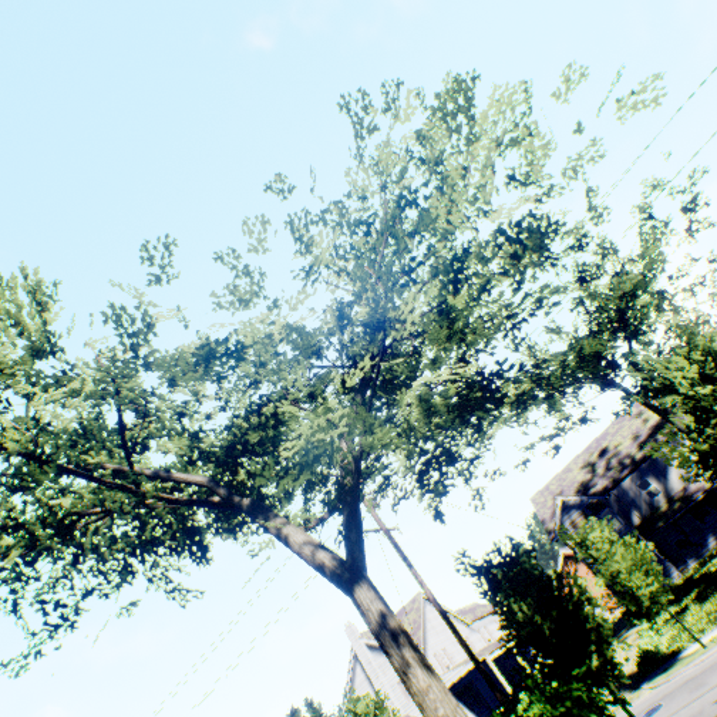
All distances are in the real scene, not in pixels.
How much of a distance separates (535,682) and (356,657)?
38.6 meters

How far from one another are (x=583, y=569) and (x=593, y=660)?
4854 cm

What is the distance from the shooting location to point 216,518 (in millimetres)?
10088

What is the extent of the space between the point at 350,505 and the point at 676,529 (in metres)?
36.3

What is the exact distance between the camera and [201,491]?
9.90 metres

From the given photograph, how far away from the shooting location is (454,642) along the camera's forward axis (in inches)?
1662

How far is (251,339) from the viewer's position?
28.0 feet

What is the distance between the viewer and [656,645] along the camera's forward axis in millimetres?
23333

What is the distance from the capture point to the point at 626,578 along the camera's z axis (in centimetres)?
1988

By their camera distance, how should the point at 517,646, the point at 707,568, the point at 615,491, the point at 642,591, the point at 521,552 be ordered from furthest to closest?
the point at 615,491 → the point at 707,568 → the point at 642,591 → the point at 521,552 → the point at 517,646

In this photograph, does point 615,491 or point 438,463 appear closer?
point 438,463

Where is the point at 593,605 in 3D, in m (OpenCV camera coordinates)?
(6.20, 6.56, 11.97)

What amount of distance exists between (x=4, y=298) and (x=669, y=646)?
98.6 feet

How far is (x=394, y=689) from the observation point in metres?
38.4

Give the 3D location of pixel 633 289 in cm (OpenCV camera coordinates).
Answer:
(1335, -328, 2311)

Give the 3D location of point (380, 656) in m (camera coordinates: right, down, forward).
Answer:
(1.92, 27.15, 39.90)

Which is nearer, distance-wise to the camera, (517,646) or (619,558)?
(517,646)

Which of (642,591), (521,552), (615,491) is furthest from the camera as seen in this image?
(615,491)

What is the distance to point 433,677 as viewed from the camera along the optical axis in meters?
5.55

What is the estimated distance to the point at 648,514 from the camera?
34.5 metres

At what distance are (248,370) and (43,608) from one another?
6.55 m

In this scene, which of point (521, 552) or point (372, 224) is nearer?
point (372, 224)

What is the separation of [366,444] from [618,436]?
40.7 meters
